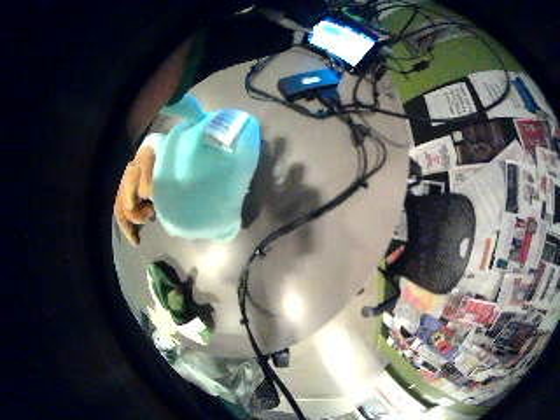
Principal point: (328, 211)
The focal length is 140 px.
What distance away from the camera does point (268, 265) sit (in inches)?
7.15

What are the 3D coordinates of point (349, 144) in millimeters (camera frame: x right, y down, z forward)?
(33, -107, 210)

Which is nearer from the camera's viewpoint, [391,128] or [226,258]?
[226,258]

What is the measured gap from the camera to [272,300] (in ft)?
0.61

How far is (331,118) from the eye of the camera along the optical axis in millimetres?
196

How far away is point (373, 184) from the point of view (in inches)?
9.03

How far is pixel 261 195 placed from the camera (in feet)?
0.57

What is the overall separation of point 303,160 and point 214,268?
20.5 cm

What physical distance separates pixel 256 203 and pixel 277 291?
0.13m

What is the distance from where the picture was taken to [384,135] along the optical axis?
0.23 metres

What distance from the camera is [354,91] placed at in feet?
0.66

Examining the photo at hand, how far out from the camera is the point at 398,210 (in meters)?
0.26

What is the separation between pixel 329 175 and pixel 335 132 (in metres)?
0.07

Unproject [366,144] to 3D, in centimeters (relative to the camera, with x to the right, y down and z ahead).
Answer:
(6.5, -11.6, 22.4)

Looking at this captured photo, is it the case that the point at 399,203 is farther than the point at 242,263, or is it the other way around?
the point at 399,203

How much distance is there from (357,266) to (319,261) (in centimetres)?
7.3

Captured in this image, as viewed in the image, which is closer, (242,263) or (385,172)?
(242,263)

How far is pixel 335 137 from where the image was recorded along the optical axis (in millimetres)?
201

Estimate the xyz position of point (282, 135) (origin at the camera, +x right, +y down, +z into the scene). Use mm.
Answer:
(-64, -105, 174)

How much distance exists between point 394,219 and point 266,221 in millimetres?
220

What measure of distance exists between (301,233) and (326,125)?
167 mm
